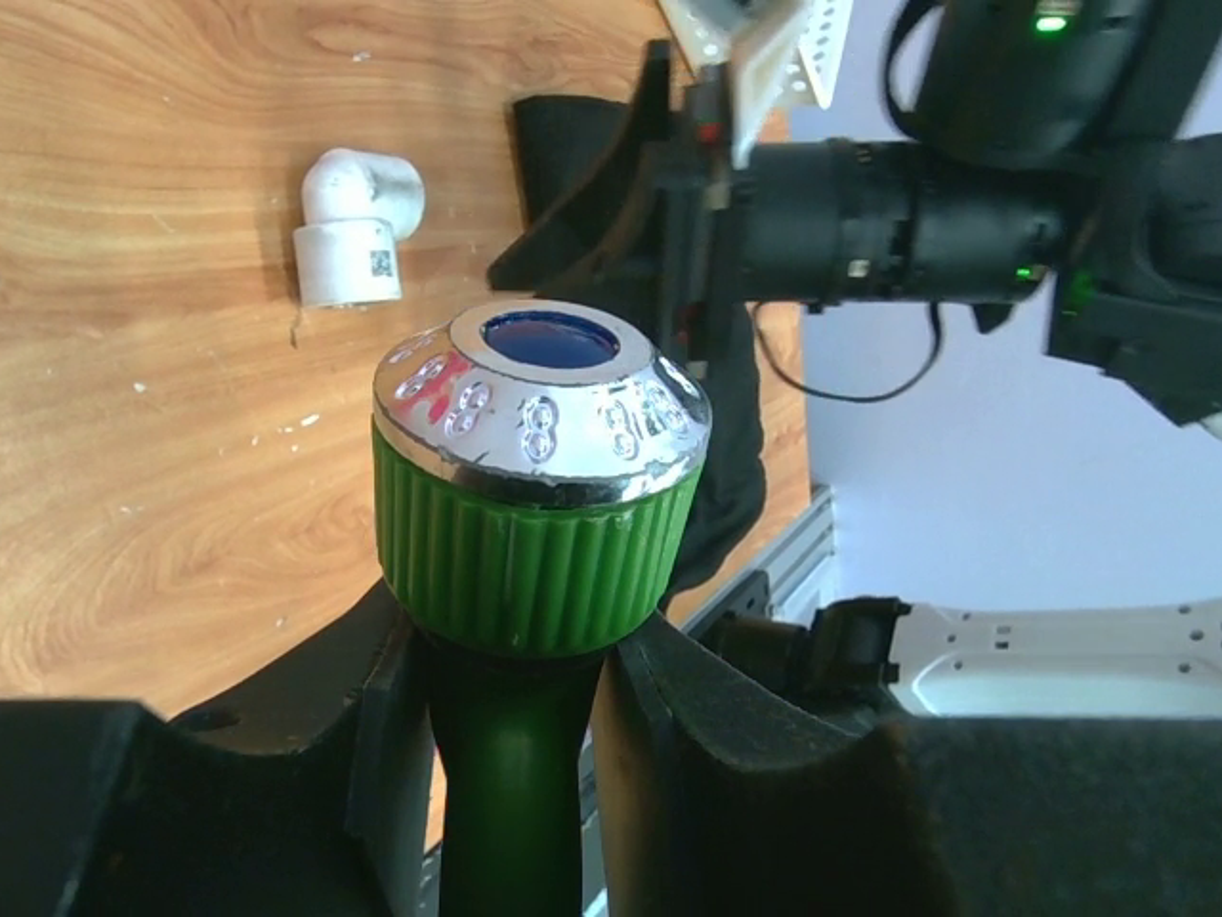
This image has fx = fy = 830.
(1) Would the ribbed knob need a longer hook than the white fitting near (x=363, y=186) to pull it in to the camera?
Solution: no
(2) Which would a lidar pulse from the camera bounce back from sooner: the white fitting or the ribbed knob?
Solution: the ribbed knob
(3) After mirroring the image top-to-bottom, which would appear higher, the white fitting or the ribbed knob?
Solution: the ribbed knob
